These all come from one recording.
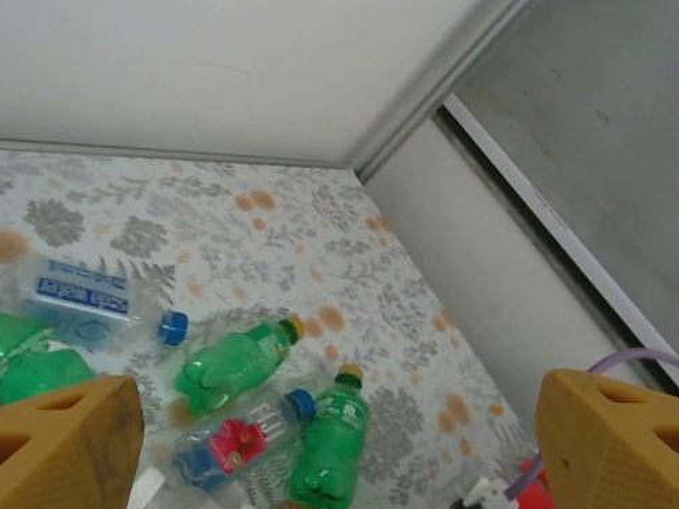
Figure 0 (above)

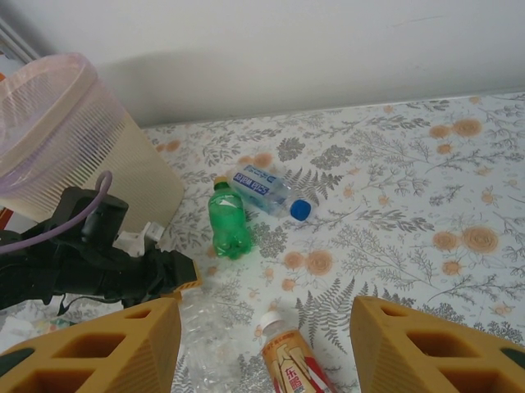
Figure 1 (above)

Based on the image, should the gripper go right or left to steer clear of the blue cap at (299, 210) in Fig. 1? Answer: left
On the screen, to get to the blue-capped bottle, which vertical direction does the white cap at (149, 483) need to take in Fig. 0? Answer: up
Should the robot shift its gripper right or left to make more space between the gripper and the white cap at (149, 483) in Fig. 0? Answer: right
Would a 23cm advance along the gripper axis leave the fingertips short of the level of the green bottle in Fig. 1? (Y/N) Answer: Y.
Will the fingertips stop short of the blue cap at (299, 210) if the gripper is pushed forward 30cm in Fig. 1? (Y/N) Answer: Y.
